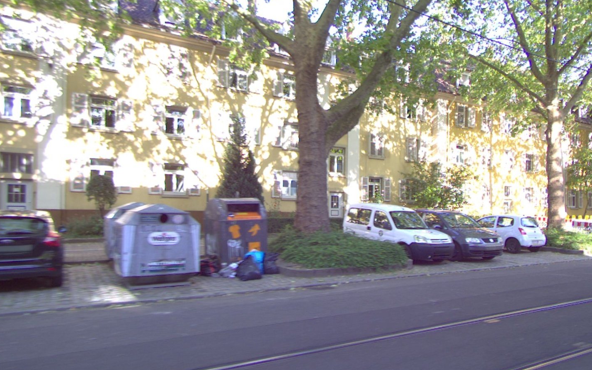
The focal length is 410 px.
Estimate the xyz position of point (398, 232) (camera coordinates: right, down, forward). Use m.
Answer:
(3.11, 1.38, 12.24)

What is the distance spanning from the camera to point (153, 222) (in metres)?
8.13

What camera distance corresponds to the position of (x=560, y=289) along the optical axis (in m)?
7.82

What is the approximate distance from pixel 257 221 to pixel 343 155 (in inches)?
685

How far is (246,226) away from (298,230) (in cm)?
199

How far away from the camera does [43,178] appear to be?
18685 millimetres

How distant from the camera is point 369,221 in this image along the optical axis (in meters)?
13.5

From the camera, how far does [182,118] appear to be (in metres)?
22.3

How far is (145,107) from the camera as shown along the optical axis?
69.3ft

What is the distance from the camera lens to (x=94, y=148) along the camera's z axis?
19.9m

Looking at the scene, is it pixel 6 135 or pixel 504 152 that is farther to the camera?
pixel 504 152

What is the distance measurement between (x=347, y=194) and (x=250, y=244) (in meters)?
17.4

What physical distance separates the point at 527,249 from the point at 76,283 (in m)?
15.7

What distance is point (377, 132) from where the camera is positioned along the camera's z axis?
1125 inches

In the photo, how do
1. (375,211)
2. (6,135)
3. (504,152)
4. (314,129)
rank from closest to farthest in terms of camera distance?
(314,129)
(375,211)
(6,135)
(504,152)

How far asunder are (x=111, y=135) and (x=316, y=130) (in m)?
12.7

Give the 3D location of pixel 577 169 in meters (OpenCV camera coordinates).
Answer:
(25.71, -1.38, 36.81)

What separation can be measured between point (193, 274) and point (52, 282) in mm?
2805

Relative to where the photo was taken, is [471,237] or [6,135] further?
[6,135]

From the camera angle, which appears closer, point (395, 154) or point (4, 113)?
point (4, 113)

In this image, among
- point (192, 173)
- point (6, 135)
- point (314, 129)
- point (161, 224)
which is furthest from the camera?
point (192, 173)

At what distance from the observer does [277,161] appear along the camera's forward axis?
24667 millimetres

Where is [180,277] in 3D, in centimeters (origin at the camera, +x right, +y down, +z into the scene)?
(-242, 187, 854)
